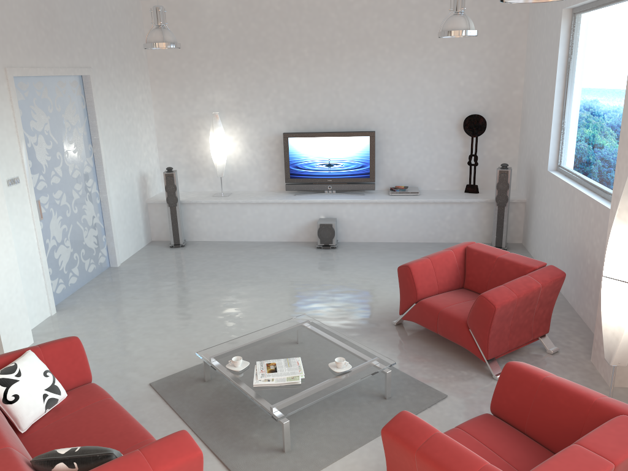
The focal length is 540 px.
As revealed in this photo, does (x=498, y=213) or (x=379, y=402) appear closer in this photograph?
(x=379, y=402)

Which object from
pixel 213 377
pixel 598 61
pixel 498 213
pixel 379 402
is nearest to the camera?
pixel 379 402

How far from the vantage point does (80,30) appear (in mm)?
6402

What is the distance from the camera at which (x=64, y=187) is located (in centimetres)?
625

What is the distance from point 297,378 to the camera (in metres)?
3.90

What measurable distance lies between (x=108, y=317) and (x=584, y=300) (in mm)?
4850

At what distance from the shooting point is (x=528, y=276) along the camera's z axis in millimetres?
4585

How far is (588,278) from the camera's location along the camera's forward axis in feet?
17.1

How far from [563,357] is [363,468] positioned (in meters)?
2.24

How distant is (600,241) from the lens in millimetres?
4923

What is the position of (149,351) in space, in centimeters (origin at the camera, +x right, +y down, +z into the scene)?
(-152, 107, 502)

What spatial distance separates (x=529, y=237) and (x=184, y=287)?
15.0 feet

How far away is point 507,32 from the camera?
750cm

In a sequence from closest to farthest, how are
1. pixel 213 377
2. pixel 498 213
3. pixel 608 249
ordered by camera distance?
pixel 608 249 < pixel 213 377 < pixel 498 213

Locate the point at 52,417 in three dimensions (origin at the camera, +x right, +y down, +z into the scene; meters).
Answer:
(-1.65, 1.15, 3.43)

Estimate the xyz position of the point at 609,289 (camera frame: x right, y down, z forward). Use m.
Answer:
(1.96, 0.36, 3.62)

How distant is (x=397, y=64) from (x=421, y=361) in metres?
4.72

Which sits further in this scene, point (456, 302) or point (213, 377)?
point (456, 302)

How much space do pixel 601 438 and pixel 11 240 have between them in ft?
15.8

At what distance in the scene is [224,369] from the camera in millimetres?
4101

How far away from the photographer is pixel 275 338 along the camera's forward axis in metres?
4.56

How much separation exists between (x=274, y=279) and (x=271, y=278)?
1.5 inches

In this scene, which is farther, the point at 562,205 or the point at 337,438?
the point at 562,205
